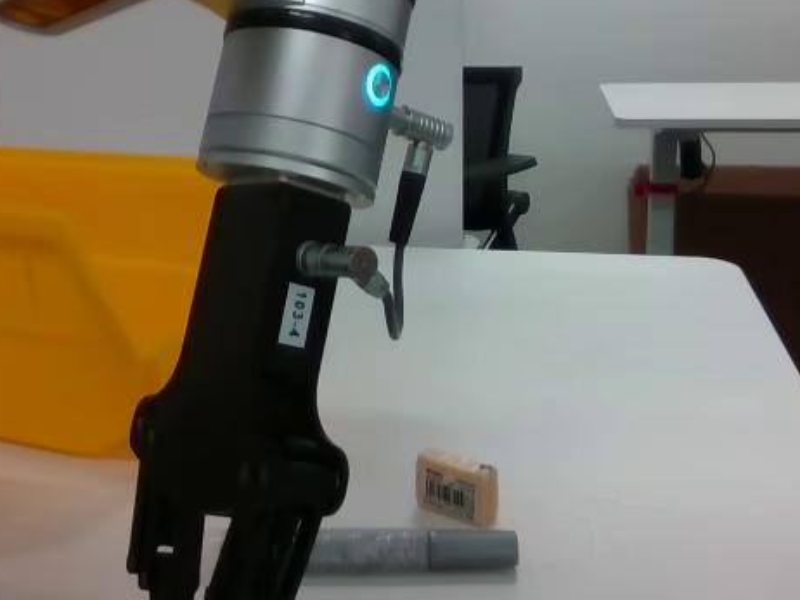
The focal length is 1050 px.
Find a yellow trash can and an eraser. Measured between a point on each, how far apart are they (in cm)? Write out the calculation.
Yellow trash can: at (52, 261), depth ≈ 45.9 cm
Eraser: at (456, 486), depth ≈ 42.3 cm
Gap in the image plane ≈ 19.1 cm
Depth gap = 45.9 − 42.3 = 3.6 cm
Straight-line distance = √(gap in the image plane² + depth gap²) = √(19.1² + 3.6²) = 19.4 cm
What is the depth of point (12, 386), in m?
0.496
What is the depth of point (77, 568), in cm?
40.4
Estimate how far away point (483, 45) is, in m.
2.716
